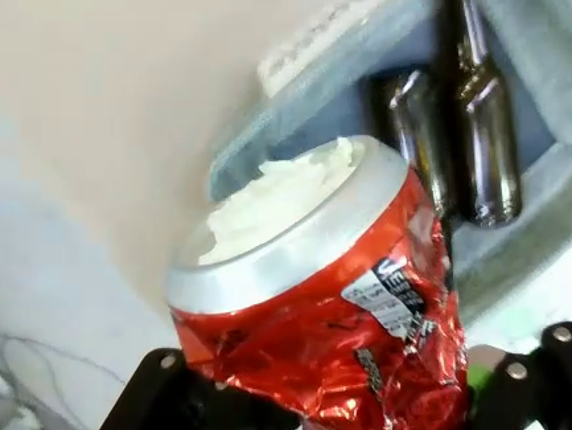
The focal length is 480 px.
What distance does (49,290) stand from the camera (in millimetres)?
1369

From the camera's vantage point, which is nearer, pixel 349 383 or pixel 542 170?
pixel 349 383

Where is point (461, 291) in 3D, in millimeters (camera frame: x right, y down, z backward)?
(151, 67, -391)

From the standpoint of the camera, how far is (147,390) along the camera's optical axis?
10.7cm

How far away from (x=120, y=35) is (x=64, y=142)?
0.10 meters

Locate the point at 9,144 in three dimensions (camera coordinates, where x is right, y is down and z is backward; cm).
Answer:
(-24.4, -5.9, -37.3)

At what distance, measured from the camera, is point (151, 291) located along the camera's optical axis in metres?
0.42

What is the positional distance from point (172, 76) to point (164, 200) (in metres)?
0.10

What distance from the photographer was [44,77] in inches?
13.94

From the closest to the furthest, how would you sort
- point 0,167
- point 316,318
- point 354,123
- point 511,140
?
1. point 316,318
2. point 511,140
3. point 354,123
4. point 0,167

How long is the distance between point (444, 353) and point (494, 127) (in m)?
0.27

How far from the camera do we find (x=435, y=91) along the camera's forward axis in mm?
320

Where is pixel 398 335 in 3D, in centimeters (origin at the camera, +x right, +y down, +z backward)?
(2.3, 2.5, -9.4)

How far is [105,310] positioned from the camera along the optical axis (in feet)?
4.56

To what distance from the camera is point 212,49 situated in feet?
1.15

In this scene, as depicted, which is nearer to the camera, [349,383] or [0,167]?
[349,383]

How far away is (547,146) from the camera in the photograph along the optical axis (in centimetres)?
37.6

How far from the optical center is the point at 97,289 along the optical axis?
1.37 m

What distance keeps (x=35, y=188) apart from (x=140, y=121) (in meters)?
1.08

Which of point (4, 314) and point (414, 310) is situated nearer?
point (414, 310)

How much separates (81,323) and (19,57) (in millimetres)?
1238

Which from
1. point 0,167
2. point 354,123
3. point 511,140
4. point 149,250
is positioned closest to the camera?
point 511,140

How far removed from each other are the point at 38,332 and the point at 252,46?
1.44 m
